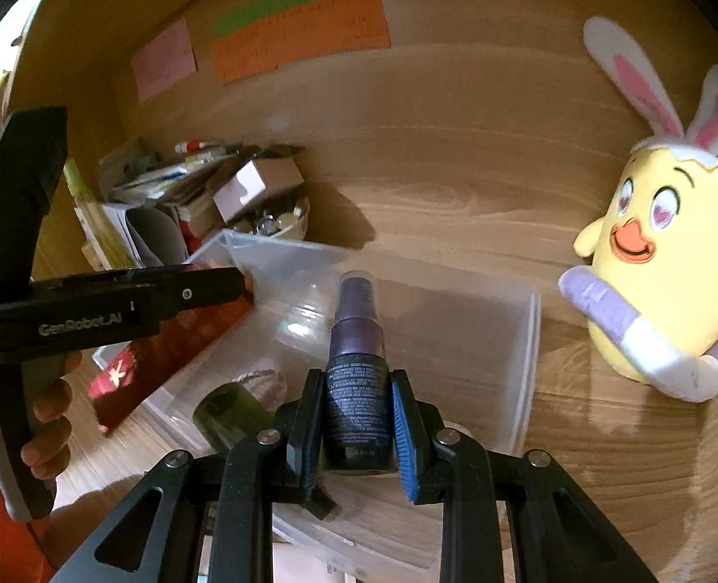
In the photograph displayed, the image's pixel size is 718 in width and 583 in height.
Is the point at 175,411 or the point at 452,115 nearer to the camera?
the point at 175,411

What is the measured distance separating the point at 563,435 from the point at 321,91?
13.95 inches

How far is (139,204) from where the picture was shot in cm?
23.3

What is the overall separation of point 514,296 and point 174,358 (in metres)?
0.196

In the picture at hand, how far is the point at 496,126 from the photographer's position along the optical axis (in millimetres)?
216

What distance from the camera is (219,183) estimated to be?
0.268 metres

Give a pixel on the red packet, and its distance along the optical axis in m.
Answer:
(162, 352), 0.139 m

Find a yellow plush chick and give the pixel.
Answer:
[664, 273]

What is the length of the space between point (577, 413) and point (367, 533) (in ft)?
0.523

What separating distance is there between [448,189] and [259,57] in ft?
0.809

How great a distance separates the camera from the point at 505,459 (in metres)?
0.069

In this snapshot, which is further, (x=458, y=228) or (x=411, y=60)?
(x=458, y=228)

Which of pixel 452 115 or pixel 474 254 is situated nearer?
pixel 452 115

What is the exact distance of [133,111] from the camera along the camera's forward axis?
32.7 cm

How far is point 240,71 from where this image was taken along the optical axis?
0.255 meters

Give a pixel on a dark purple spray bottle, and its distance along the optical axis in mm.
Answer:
(357, 323), 127 mm

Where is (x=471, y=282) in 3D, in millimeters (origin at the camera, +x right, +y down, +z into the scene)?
(67, -6, 171)

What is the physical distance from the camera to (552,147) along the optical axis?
8.05 inches

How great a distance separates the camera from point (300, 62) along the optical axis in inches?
9.20

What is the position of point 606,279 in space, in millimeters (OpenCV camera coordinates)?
(165, -11, 151)

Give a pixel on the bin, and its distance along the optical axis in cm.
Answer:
(531, 333), 13.3 cm
